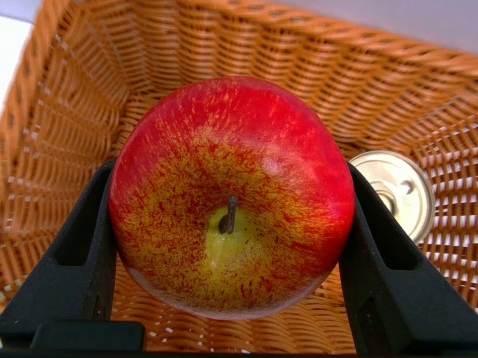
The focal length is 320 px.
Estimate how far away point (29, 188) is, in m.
0.171
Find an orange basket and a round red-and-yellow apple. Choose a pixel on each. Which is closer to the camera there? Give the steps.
Orange basket: at (409, 97), depth: about 20.1 cm
Round red-and-yellow apple: at (229, 143), depth: about 7.8 cm
Comparison: 7.8 < 20.1
Closer to the camera: round red-and-yellow apple
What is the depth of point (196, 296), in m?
0.091
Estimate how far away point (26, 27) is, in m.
0.256
